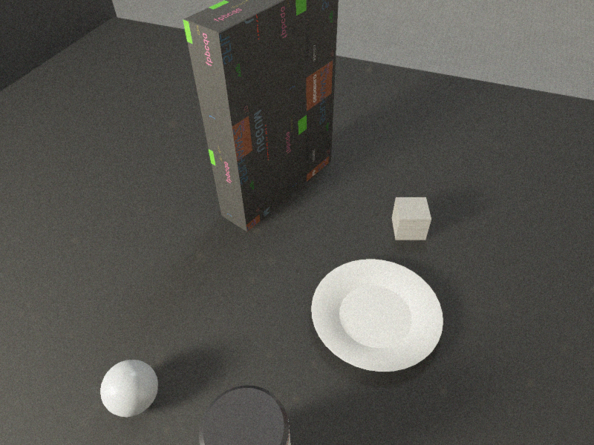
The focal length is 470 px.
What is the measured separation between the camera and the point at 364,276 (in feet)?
1.987

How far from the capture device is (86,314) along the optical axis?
586mm

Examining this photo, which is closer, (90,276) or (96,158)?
(90,276)

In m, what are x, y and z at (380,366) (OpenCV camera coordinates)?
(0.092, 0.159, 0.517)

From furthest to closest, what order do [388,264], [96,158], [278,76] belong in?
[96,158] → [388,264] → [278,76]

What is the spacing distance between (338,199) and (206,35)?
0.327 m

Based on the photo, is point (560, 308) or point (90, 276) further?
point (90, 276)

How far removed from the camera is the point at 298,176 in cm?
71.7

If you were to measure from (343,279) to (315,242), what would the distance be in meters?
0.080

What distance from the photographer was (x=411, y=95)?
0.912 meters

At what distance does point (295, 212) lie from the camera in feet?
2.297

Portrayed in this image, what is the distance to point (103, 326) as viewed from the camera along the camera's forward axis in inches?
22.56

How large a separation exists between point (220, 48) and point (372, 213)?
1.101 feet

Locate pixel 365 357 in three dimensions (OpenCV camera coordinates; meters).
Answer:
(0.077, 0.152, 0.527)

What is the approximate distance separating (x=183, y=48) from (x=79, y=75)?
232 mm

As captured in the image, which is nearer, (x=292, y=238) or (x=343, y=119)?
(x=292, y=238)

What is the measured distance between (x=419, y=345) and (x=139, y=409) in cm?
31.1

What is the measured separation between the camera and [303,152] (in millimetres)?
695

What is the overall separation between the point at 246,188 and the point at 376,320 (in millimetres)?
239

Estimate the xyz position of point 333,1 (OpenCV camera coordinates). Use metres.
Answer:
(0.045, -0.275, 0.581)

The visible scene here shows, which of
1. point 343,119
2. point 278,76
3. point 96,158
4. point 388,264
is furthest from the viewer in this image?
point 343,119

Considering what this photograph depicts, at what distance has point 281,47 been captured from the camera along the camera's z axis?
54.5 centimetres

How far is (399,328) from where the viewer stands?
1.836ft
